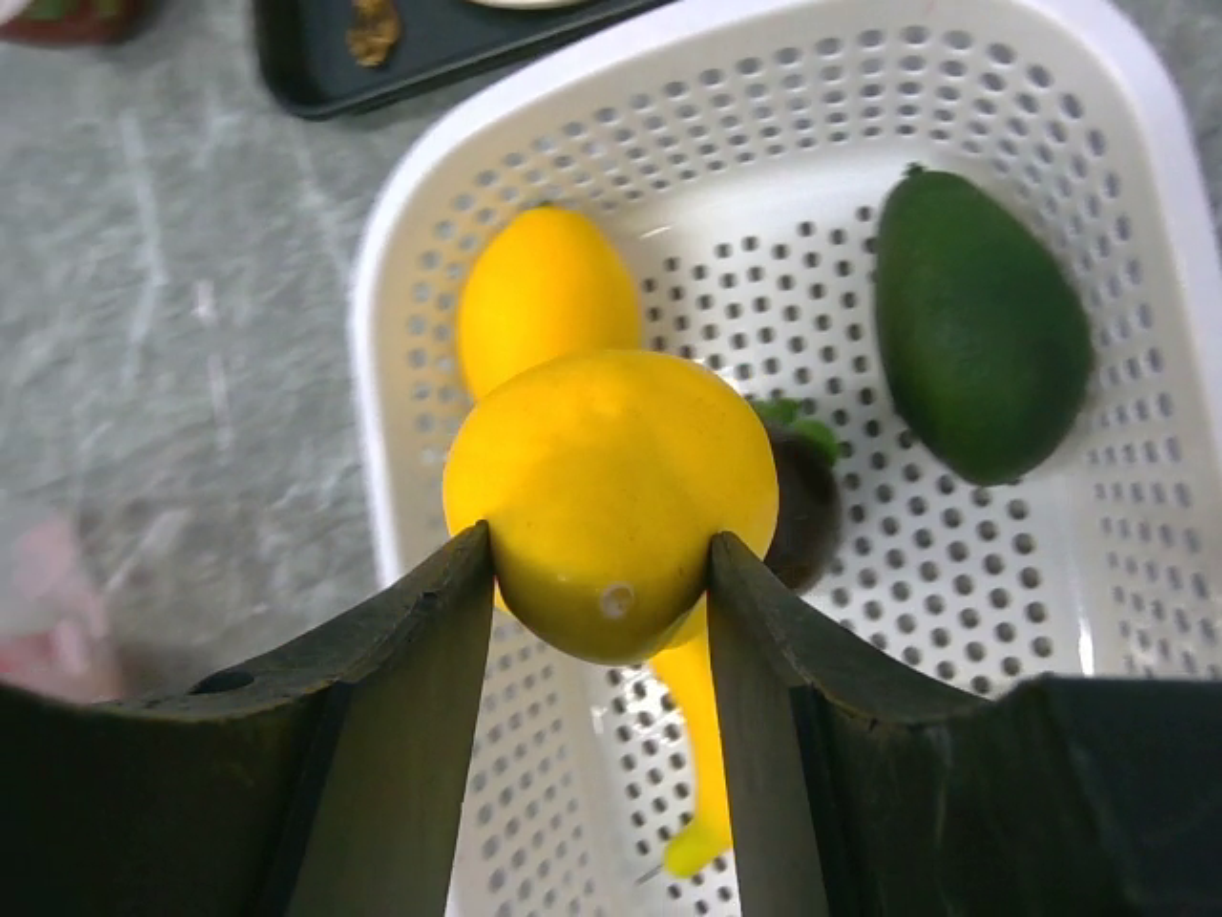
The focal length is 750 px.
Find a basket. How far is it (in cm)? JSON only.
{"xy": [736, 138], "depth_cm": 26.1}
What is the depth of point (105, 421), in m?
0.423
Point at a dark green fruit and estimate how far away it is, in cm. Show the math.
Position in the image: (982, 325)
Opposite edges: (877, 238), (1068, 430)
Apparent span = √((1068 − 877)² + (430 − 238)²) = 271 px
Actual span ≈ 8.1 cm
Distance from the camera = focal length × actual span ÷ apparent span = 750 × 8.1 ÷ 271 = 22.4 cm
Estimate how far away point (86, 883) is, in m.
0.043
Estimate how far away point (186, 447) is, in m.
0.402
